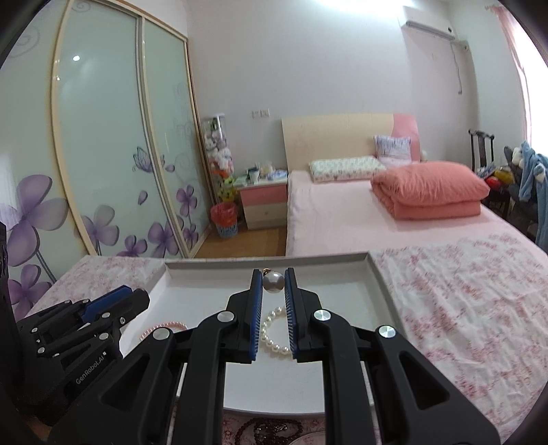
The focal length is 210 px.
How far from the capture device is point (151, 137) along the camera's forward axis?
4.086 ft

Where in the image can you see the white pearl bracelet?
(272, 330)

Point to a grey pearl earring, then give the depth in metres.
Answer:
(273, 282), 0.117 metres

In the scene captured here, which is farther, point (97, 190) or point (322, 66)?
point (322, 66)

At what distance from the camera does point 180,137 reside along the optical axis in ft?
5.48

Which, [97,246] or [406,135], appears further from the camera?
[406,135]

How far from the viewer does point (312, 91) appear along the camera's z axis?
1.78 metres

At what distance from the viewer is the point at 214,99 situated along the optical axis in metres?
1.88

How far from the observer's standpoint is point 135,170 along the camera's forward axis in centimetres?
114.0

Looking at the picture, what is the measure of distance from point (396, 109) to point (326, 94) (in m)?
0.78

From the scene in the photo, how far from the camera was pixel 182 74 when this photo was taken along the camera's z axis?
5.258 ft

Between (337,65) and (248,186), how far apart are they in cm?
154.9

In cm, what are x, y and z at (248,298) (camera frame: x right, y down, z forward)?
(-1.1, 3.5, 9.1)

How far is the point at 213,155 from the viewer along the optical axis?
1.94 meters

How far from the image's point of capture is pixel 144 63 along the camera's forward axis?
100.1 cm

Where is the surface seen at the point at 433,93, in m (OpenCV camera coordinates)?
(1.827, -1.481, 1.549)

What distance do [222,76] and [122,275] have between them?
216.1 cm

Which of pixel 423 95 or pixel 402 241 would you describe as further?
pixel 423 95

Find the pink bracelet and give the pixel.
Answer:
(178, 325)

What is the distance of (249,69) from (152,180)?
1448 mm
